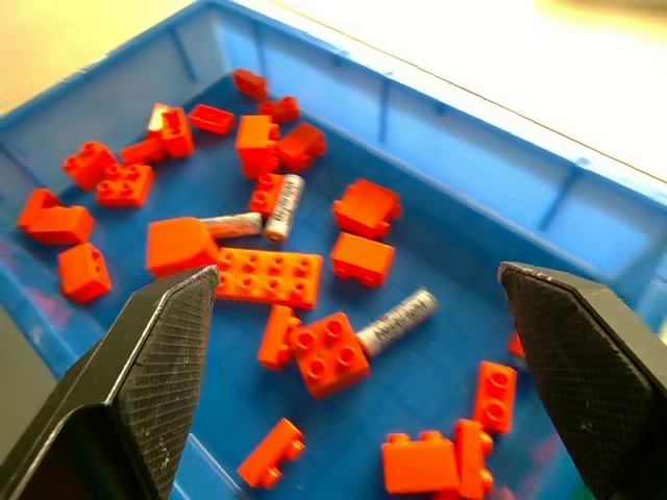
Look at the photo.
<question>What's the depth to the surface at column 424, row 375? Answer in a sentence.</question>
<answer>The distance between the lens and the surface at column 424, row 375 is 20.0 centimeters.</answer>
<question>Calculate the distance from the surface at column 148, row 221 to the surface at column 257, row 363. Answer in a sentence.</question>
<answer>The Euclidean distance from the surface at column 148, row 221 to the surface at column 257, row 363 measures 12.5 centimeters.</answer>
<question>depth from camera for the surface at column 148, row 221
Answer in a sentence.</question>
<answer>The distance from the camera to the surface at column 148, row 221 is 26.8 centimeters.</answer>
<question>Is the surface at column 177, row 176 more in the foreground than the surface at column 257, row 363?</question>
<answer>No.</answer>
